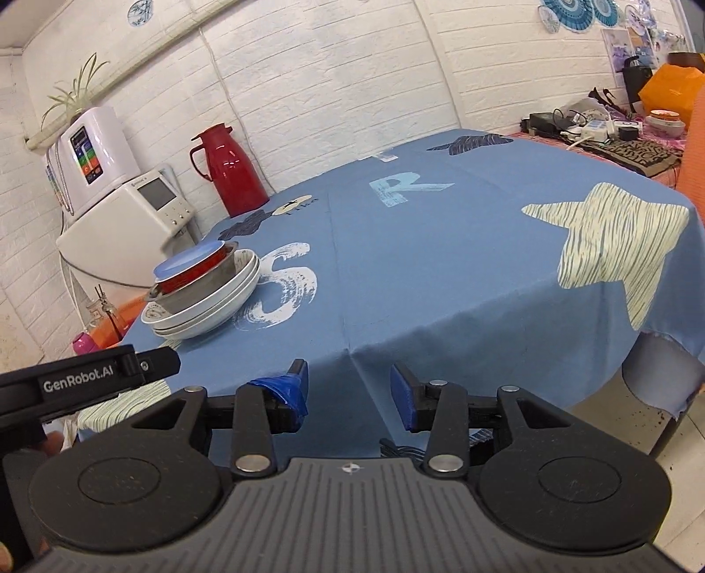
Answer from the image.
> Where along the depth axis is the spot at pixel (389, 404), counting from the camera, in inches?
10.5 in
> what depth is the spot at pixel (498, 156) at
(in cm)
55.0 cm
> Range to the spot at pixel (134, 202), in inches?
30.4 in
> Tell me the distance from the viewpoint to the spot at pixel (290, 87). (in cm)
88.6 cm
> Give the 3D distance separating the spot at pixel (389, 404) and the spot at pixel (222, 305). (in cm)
21.3 cm
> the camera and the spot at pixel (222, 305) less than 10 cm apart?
no
